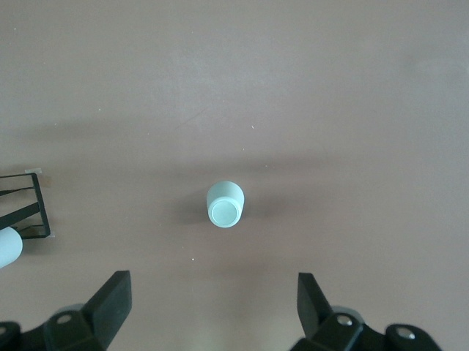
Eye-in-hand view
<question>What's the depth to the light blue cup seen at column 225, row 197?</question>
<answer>48.8 cm</answer>
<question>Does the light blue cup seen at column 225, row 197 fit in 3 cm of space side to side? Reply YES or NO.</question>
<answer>NO</answer>
